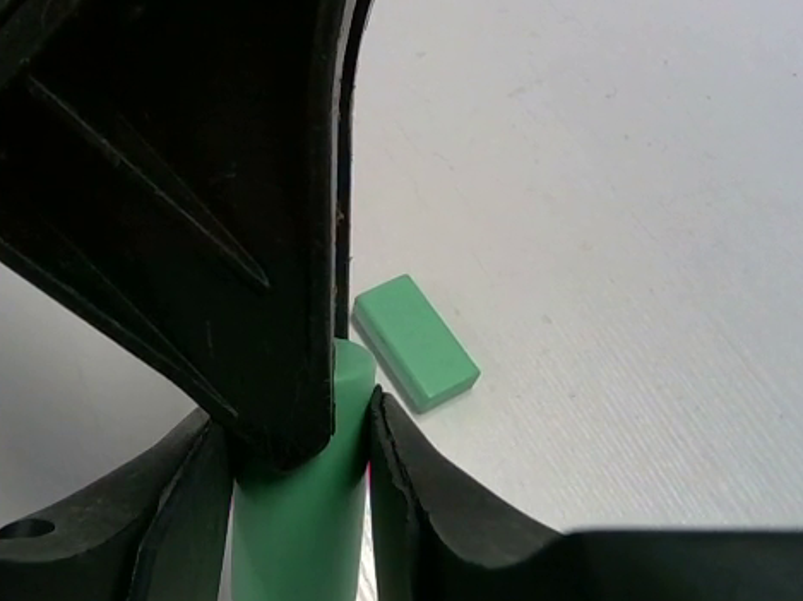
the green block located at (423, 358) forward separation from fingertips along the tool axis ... 3.8 inches
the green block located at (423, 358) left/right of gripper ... right
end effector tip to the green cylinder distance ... 1.0 inches
